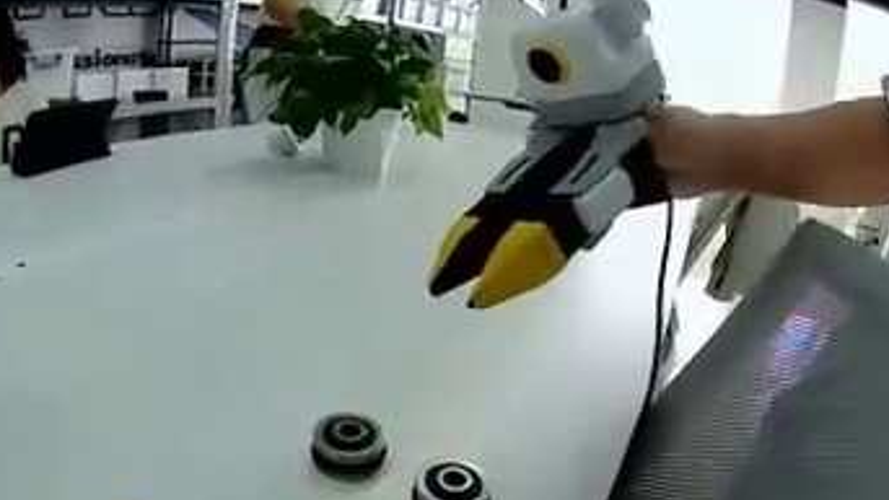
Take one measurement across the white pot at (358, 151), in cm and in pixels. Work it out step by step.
Actual size ~ 12.7 cm
Edges: (325, 145), (392, 145)
Size in pixels = 392 - 325 = 67 px
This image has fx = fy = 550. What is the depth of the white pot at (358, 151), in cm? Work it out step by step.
Distance = focal length * actual size / size in pixels = 550 * 12.7 / 67 = 104.3 cm
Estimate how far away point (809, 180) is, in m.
0.316
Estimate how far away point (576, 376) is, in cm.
43.1
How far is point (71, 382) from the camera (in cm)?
32.5
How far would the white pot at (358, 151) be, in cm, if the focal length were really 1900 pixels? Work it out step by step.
Distance = focal length * actual size / size in pixels = 1900 * 12.7 / 67 = 360.1 cm
